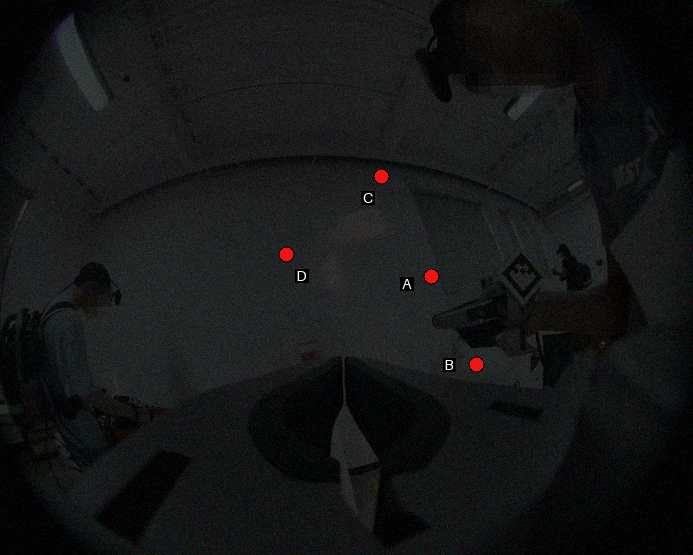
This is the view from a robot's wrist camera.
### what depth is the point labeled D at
Approximately 110 cm

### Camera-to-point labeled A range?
Approximately 123 cm

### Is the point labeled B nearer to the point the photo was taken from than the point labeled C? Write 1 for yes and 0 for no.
1

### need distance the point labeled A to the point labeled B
Approximately 74 cm

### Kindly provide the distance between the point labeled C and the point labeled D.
Approximately 120 cm

